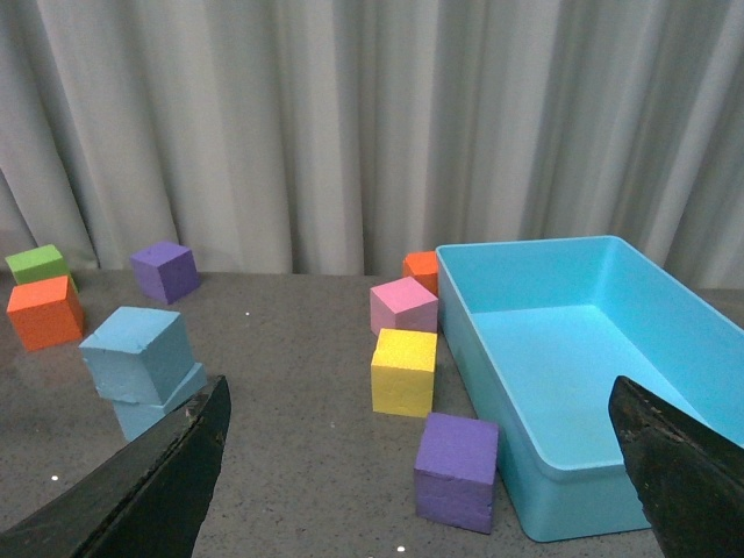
Operator: From fingertips to the yellow cube, what's the distance in cm? A rough figure will do. Tell me briefly.
Robot: roughly 33 centimeters
